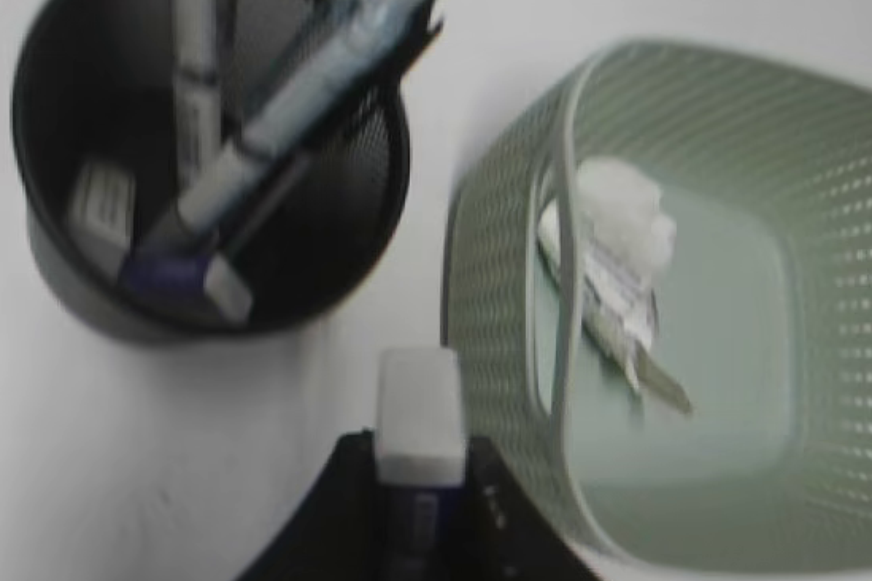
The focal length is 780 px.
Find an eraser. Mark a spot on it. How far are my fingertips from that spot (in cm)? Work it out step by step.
Where the fingertips would meet: at (415, 513), depth ≈ 12.0 cm
Eraser: at (420, 394), depth ≈ 10.6 cm
Ahead = object depth − fingertip depth = 10.6 − 12.0 = -1.4 cm
Right of the fingertips ≈ 0.0 cm
Down from the fingertips ≈ -2.0 cm
Straight-line distance = √(ahead² + right² + down²) = √((-1.4)² + 0.0² + (-2.0)²) = 2.4 cm
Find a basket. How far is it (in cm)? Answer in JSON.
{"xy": [501, 330], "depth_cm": 22.6}
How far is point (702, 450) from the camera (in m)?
0.331
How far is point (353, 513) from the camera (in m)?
0.092
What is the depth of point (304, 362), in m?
0.266
